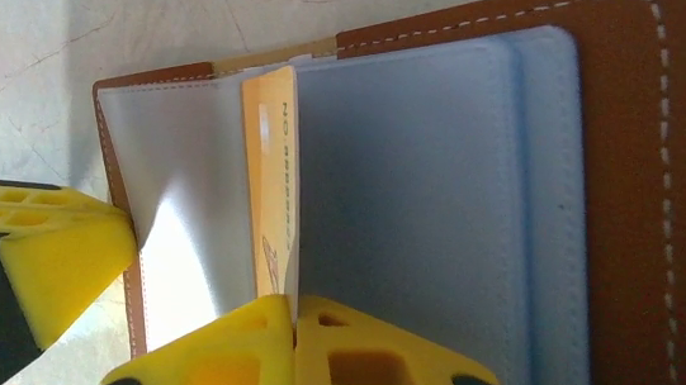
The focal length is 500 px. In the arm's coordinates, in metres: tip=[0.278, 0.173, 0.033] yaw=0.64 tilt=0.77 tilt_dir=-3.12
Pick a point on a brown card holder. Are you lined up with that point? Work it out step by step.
Brown card holder: at (629, 15)
Going straight down, the gripper lands at: (337, 302)
Error right in the image ~ 0.049 m
Error up in the image ~ 0.053 m
Image right, in the arm's axes = (cos(yaw), sin(yaw)) = (cos(0.64), sin(0.64)) = (0.802, 0.597)
Image up, in the arm's axes = (-sin(yaw), cos(yaw)) = (-0.597, 0.802)
Move = error right * image right + error up * image up = 0.049 * (0.802, 0.597) + 0.053 * (-0.597, 0.802) = (0.008, 0.072) m
Goal = tip + move = (0.278, 0.173) + (0.008, 0.072) = (0.286, 0.245) m
Length of the move = sqrt(0.008**2 + 0.072**2) = 0.072 m
Lined up (within 0.02 m)? 0.072 >= 0.02, so no
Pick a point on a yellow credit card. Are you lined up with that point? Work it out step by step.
Yellow credit card: at (269, 94)
Going straight down, the gripper lands at: (337, 302)
Error right in the image ~ -0.008 m
Error up in the image ~ 0.043 m
Image right, in the arm's axes = (cos(yaw), sin(yaw)) = (cos(0.64), sin(0.64)) = (0.802, 0.597)
Image up, in the arm's axes = (-sin(yaw), cos(yaw)) = (-0.597, 0.802)
Move = error right * image right + error up * image up = -0.008 * (0.802, 0.597) + 0.043 * (-0.597, 0.802) = (-0.032, 0.030) m
Goal = tip + move = (0.278, 0.173) + (-0.032, 0.030) = (0.246, 0.203) m
Length of the move = sqrt((-0.032)**2 + 0.030**2) = 0.044 m
Lined up (within 0.02 m)? 0.044 >= 0.02, so no
